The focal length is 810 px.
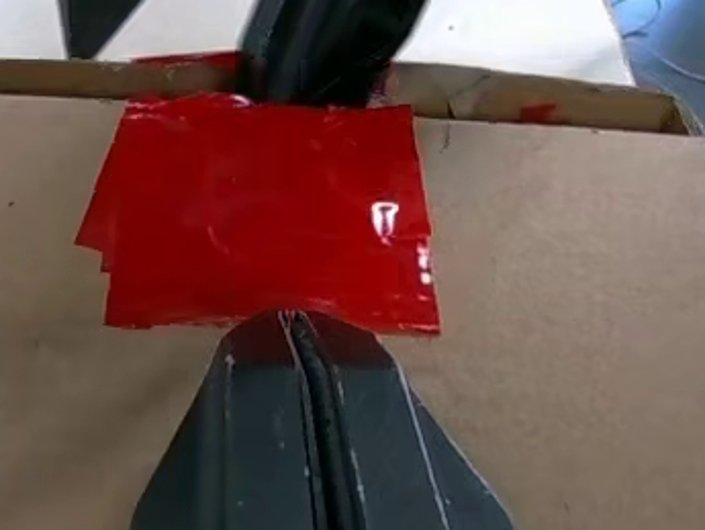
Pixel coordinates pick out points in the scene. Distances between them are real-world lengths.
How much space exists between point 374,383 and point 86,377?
42 mm

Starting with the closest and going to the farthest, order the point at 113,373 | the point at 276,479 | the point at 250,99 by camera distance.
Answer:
the point at 276,479 → the point at 113,373 → the point at 250,99

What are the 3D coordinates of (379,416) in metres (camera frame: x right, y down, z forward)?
(0.002, 0.013, 0.070)

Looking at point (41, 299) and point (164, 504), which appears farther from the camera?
point (41, 299)

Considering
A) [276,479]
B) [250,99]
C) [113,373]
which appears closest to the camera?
[276,479]

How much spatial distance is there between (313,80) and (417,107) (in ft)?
0.058

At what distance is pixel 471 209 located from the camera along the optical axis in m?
0.124

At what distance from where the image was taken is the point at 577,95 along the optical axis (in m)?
0.145

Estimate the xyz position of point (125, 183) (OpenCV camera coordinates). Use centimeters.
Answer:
(-3.3, -1.2, 11.6)

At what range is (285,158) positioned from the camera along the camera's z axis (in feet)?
0.397

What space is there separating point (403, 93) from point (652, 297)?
5.1 cm

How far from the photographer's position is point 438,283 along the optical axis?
0.374ft

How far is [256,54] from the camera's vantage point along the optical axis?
13.8 cm

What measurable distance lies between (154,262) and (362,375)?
4.5 centimetres

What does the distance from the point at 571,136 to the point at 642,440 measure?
53 mm

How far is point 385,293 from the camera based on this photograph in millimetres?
111

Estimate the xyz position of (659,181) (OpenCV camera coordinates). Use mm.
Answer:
(47, -13, 134)

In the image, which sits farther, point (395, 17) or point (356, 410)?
point (395, 17)

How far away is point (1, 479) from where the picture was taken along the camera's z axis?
8.7 cm

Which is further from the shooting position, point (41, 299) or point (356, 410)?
point (41, 299)

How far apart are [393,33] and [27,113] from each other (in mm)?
61

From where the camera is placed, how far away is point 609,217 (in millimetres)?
127

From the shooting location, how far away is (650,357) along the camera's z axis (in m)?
0.113
